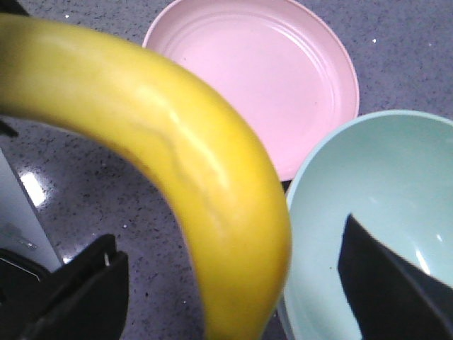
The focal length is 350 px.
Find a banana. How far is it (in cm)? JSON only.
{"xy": [178, 155], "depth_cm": 10.3}
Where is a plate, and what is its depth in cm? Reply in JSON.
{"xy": [268, 78], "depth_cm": 33.5}
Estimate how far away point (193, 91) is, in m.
0.111
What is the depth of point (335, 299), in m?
0.268
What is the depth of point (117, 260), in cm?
10.7
